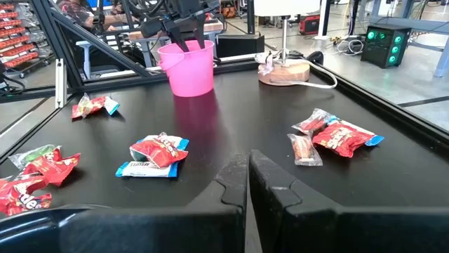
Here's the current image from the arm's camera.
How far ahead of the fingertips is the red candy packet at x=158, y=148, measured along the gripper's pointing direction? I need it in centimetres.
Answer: 21.6
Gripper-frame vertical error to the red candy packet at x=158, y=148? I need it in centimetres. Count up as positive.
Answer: -9.9
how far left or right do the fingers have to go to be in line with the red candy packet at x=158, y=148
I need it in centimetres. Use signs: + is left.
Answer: +11.0
